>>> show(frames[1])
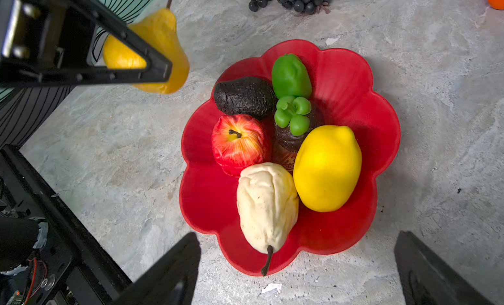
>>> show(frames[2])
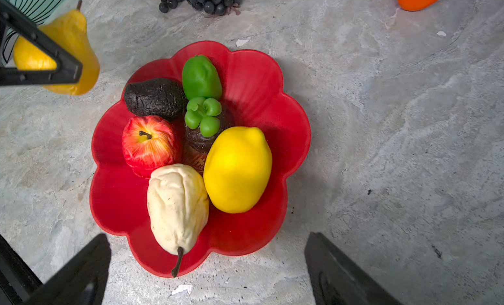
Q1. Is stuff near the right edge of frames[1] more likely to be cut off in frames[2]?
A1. no

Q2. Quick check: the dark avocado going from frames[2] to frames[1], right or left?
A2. right

